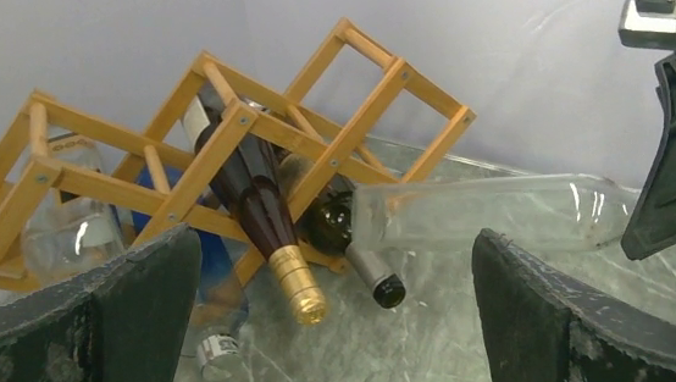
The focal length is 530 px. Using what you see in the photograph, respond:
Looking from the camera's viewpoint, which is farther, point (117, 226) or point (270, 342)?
point (270, 342)

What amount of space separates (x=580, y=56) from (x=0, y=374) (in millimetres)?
694

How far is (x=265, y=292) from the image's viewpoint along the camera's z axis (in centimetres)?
58.4

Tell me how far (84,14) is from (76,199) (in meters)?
0.280

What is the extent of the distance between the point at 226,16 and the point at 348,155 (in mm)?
427

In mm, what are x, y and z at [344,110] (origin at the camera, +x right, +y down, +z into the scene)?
(12, -134, 871)

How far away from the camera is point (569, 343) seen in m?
0.082

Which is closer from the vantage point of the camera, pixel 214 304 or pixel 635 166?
pixel 214 304

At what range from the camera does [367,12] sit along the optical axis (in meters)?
0.744

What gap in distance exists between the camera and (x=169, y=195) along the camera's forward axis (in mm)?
453

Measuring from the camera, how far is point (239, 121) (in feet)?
1.416

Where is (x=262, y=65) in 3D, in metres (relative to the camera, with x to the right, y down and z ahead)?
(-0.127, -0.215, 0.897)

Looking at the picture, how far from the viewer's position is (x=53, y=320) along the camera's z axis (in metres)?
0.082

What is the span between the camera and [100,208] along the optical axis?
1.415 ft

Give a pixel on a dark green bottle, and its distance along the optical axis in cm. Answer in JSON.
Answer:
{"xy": [334, 215], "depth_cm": 52.7}

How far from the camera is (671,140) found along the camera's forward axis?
30.5 cm

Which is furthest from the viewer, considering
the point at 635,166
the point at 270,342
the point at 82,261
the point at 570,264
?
the point at 635,166
